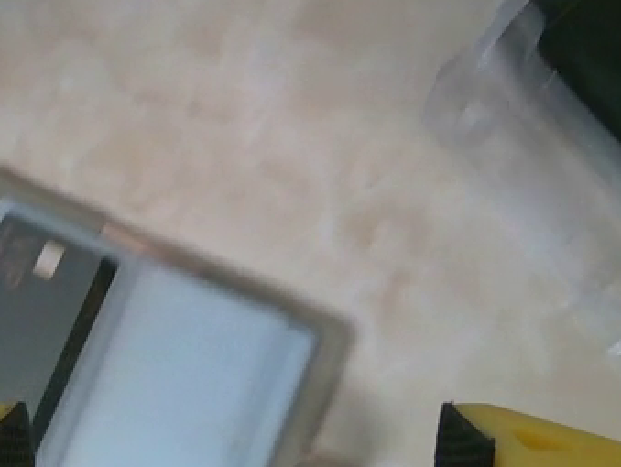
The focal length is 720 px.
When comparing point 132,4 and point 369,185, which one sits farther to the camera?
point 132,4

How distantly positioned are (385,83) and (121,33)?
109 millimetres

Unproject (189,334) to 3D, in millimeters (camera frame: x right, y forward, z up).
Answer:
(-42, 252, -35)

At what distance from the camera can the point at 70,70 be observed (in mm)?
284

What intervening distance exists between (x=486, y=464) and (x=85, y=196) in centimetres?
22.4

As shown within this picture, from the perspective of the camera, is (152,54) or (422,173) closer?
(422,173)

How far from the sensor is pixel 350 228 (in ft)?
0.85

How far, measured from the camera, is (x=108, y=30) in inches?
11.17

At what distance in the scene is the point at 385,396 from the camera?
0.25 m

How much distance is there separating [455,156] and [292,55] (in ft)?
0.23

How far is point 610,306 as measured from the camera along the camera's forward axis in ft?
0.80

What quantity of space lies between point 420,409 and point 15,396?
5.64 inches

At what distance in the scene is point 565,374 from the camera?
0.800 ft

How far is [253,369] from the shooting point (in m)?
0.25

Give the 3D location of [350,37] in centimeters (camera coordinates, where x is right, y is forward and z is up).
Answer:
(1.5, 26.9, 7.4)

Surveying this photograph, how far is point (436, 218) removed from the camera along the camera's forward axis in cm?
25.6

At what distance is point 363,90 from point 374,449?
0.12 metres

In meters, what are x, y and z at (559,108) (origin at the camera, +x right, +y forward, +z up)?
(0.075, 0.225, 0.038)

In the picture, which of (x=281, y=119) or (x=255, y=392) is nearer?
(x=255, y=392)

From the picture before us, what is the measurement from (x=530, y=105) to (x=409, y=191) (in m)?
0.05

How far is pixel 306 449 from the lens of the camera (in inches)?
9.78
